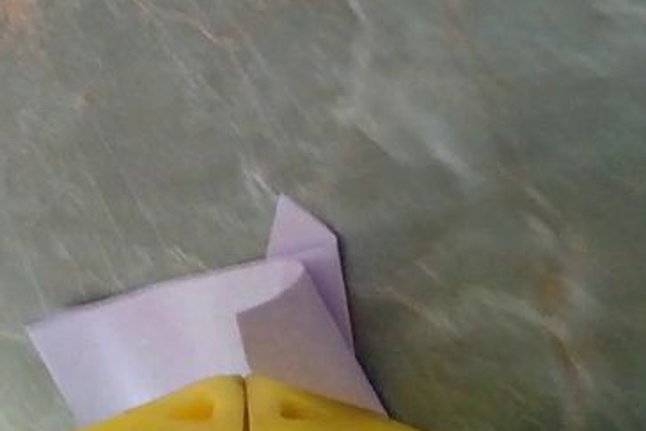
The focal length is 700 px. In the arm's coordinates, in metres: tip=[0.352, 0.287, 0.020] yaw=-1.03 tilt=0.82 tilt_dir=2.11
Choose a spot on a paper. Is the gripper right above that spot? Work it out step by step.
Paper: pixel (171, 330)
Going straight down, the gripper lands at: (255, 404)
Gap right in the image ≈ -0.017 m
Gap up in the image ≈ 0.003 m
Image right, in the arm's axes = (cos(yaw), sin(yaw)) = (cos(-1.03), sin(-1.03)) = (0.515, -0.857)
Image up, in the arm's axes = (-sin(yaw), cos(yaw)) = (0.857, 0.515)
Move = gap right × image right + gap up × image up = -0.017 × (0.515, -0.857) + 0.003 × (0.857, 0.515) = (-0.006, 0.016) m
New position = tip + move = (0.352, 0.287) + (-0.006, 0.016) = (0.346, 0.303) m
Distance to move = √((-0.006)² + 0.016²) = 0.017 m
Lined up (within 0.02 m)? 0.017 < 0.02, so yes
